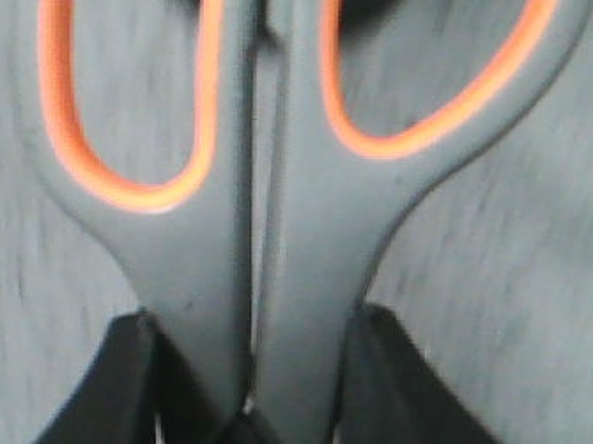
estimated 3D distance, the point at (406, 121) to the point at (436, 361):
6.7 centimeters
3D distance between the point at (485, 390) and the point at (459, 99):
12.9 centimeters
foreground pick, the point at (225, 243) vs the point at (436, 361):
The point at (225, 243)
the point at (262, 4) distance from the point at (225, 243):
3.3 centimeters
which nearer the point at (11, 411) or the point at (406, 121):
The point at (11, 411)
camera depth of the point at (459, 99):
11.6 centimeters
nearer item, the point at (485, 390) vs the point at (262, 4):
The point at (262, 4)
